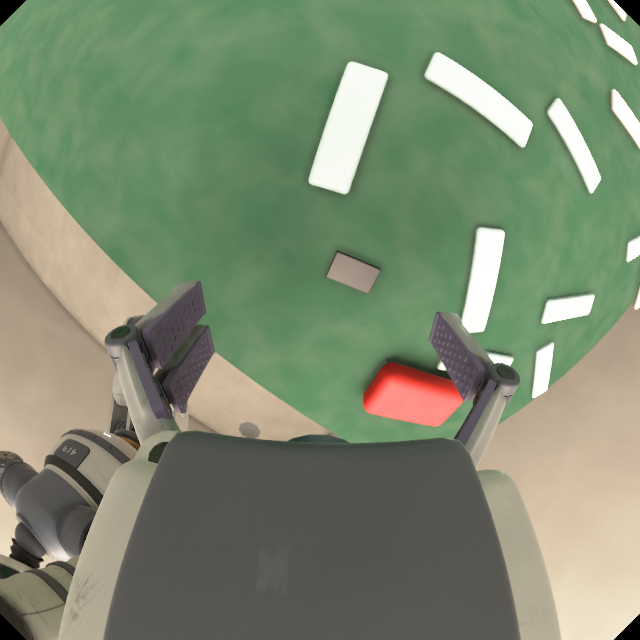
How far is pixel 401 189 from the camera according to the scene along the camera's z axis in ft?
0.52

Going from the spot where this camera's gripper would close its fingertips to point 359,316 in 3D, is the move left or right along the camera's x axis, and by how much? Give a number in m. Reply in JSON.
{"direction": "right", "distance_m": 0.032}

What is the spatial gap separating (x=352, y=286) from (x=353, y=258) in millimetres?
22

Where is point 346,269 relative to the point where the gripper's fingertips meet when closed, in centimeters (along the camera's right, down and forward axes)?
(1.9, -3.8, 5.3)

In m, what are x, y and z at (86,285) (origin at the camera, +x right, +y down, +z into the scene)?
(-1.286, -0.190, 1.028)

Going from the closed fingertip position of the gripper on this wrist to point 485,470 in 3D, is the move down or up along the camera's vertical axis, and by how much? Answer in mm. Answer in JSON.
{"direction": "down", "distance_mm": 29}

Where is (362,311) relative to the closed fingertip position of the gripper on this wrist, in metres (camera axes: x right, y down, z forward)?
(0.034, -0.008, 0.075)

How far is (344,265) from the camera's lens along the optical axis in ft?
0.61

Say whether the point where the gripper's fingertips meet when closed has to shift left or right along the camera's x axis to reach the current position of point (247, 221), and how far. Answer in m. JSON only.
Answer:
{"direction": "left", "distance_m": 0.052}

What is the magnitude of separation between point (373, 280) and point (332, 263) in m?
0.03

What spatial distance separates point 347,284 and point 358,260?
0.066 feet

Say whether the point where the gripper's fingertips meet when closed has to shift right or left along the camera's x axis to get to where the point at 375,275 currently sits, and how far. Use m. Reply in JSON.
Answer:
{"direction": "right", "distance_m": 0.041}

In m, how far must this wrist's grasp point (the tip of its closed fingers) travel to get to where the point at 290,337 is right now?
0.09

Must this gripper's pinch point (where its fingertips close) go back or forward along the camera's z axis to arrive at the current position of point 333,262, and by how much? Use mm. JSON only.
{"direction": "forward", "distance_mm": 51}

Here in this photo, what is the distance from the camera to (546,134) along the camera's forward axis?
0.12m

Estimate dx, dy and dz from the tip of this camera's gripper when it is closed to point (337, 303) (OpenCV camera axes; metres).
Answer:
(0.014, -0.014, 0.072)

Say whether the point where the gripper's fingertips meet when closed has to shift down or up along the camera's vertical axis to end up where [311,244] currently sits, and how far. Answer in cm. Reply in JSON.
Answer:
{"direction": "up", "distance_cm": 5.5}

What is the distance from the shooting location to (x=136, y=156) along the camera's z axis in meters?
0.14

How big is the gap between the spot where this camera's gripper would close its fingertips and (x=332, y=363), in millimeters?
110

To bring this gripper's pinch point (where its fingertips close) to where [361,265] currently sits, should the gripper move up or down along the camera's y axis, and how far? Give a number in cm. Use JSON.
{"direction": "up", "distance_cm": 4.0}
